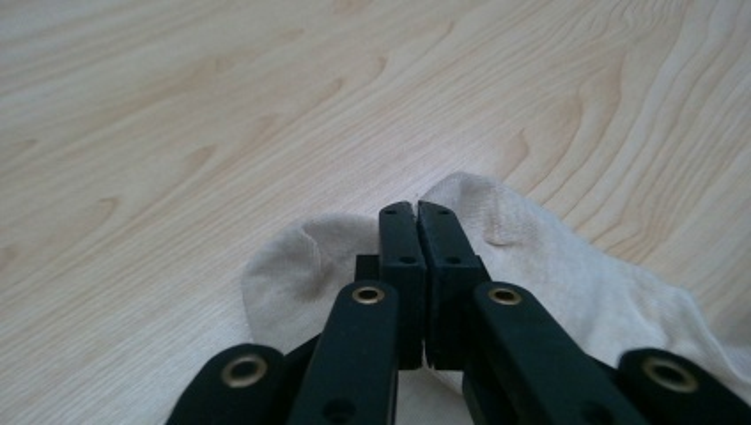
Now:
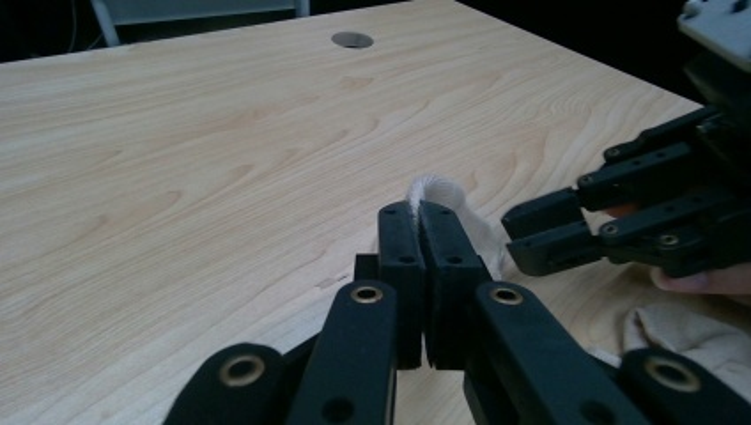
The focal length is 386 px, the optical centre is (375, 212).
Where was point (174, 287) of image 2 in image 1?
[108, 357]
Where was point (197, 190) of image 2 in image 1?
[139, 194]
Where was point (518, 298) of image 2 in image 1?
on the gripper
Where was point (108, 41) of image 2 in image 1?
out of view
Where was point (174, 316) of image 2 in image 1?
[108, 406]
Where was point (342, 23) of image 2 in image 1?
out of view
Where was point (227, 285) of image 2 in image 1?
[182, 348]
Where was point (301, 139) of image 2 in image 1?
[281, 98]
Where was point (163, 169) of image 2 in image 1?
[94, 164]
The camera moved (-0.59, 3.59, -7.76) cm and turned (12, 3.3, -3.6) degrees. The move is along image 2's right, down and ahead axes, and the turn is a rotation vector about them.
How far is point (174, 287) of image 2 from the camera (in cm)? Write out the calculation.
Match in image 1: (108, 357)
Lens distortion: small
Without the rotation = (108, 357) rotated by (-12, -3.3, 3.6) degrees = (29, 447)
Shift in y = 447 - 287 = 160 px
Pixels from centre = 447 - 212 = 235 px
Depth = (focal length * move down - pixels from centre * move ahead) / shift = (386 * 3.59 - 235 * (-7.76)) / 160 = (1385.74 - (-1823.6)) / 160 = 3209.34 / 160 = 20.1 cm
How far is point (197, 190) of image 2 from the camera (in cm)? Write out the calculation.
Match in image 1: (139, 194)
Lens distortion: small
Without the rotation = (139, 194) rotated by (-12, -3.3, 3.6) degrees = (104, 260)
Shift in x = 104 - 197 = -93 px
Pixels from centre = 104 - 375 = -271 px
Depth = (focal length * move right - pixels from centre * move ahead) / shift = (386 * (-0.59) - (-271) * (-7.76)) / (-93) = (-227.74 - 2102.96) / (-93) = -2330.7 / (-93) = 25.1 cm
